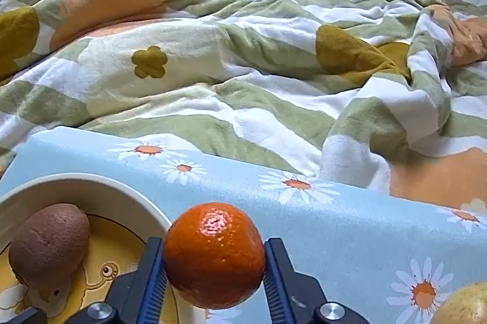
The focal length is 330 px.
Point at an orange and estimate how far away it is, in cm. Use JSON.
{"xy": [212, 246], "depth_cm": 10.2}
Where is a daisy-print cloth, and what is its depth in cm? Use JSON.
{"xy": [387, 256], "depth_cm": 19.6}
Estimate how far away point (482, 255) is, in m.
0.180
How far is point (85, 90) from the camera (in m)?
0.563
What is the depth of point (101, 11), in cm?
63.4
